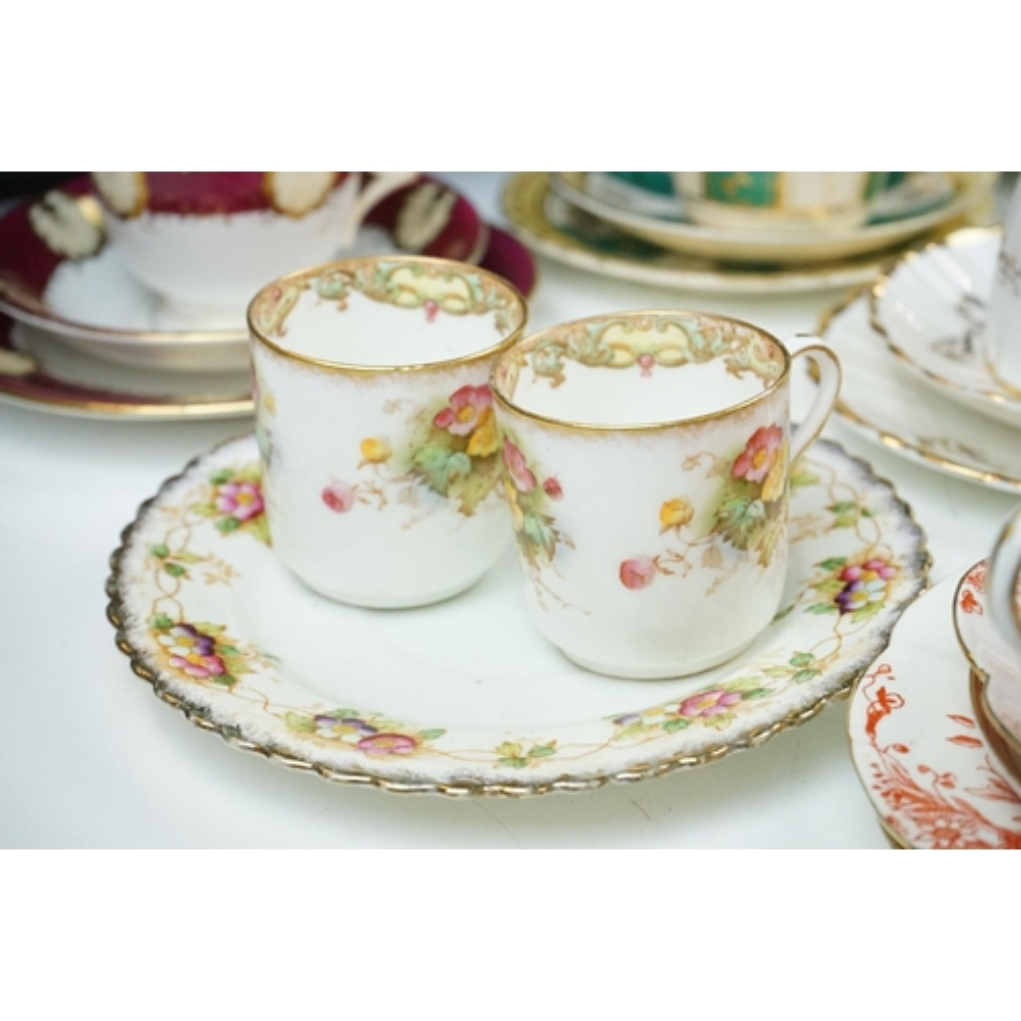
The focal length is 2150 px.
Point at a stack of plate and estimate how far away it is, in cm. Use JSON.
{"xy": [725, 254], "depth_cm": 71.2}
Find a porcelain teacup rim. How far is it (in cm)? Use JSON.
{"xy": [658, 423], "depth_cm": 48.0}
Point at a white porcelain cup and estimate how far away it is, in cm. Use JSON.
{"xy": [652, 482], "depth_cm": 48.0}
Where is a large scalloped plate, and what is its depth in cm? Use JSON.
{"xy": [487, 646], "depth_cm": 53.2}
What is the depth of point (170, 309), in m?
0.693
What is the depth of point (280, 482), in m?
0.537
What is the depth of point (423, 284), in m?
0.577
